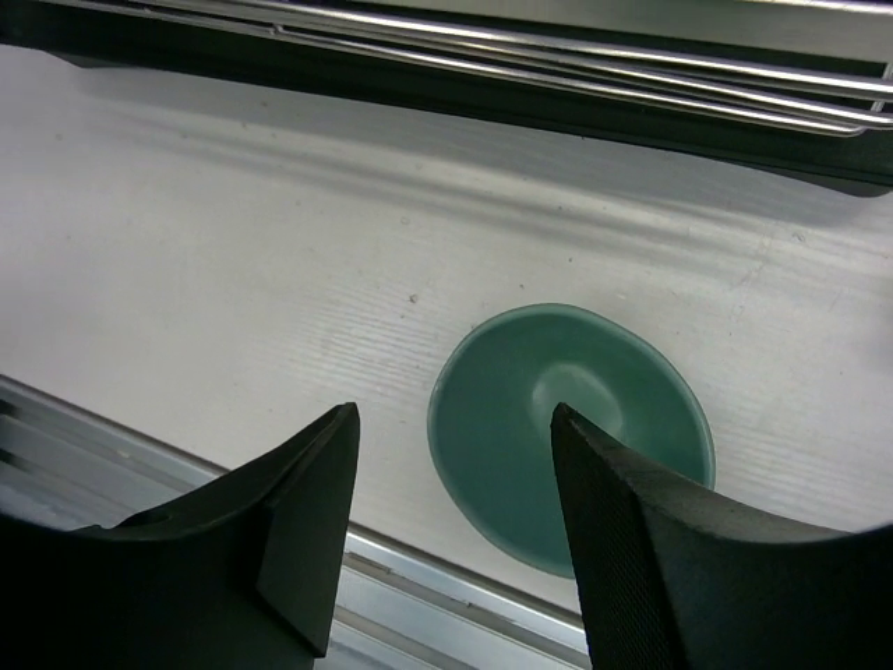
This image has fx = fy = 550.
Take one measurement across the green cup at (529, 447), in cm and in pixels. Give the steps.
Real size ~ 8.4 cm
Edge pixels: (452, 498), (666, 359)
Size in pixels = sqrt((666 - 452)**2 + (498 - 359)**2) = 255 px
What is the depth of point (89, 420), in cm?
31.0
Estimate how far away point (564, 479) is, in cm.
13.1
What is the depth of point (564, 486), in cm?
13.1
